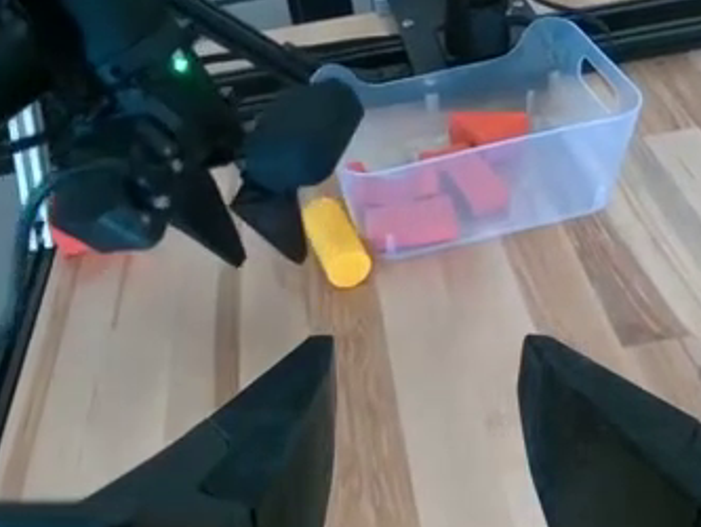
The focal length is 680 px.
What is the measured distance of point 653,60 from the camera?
58.0 cm

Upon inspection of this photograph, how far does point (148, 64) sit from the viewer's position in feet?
1.030

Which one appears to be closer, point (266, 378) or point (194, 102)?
point (266, 378)

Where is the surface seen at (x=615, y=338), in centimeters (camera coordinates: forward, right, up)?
(38.9, 15.2, -4.3)

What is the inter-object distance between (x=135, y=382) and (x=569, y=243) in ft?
0.947

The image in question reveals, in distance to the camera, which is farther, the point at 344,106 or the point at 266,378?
the point at 344,106

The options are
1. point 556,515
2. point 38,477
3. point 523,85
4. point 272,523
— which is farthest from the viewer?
point 523,85

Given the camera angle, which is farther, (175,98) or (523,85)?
(523,85)

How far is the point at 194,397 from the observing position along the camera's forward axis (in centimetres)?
40.4

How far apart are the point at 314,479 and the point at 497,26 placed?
535 mm

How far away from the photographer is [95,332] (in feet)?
1.486

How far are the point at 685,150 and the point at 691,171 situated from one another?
0.025 metres

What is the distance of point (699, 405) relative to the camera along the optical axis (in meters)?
0.352

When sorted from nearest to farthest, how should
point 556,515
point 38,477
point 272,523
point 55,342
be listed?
point 272,523 < point 556,515 < point 38,477 < point 55,342

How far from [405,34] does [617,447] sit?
0.597m

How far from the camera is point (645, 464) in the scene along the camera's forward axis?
6.6cm

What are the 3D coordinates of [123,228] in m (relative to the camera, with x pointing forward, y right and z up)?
(0.313, -0.104, 0.016)

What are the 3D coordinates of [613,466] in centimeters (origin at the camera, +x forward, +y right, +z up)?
(7.3, 2.8, -2.2)

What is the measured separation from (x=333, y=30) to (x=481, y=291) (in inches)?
14.87

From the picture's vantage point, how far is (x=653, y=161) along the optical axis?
48.9 cm

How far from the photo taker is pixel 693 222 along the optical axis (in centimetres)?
44.2

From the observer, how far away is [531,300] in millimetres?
417

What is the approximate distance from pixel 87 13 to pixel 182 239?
0.747 ft
